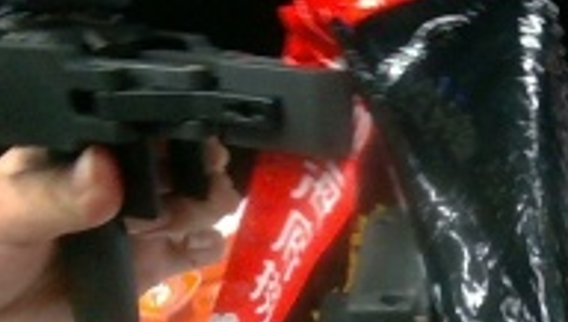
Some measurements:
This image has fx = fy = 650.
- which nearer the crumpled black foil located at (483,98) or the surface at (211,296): The crumpled black foil located at (483,98).
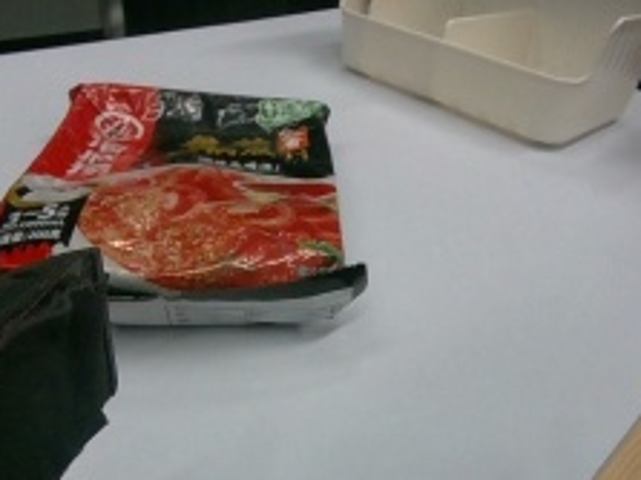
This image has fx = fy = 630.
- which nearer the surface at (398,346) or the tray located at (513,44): The surface at (398,346).
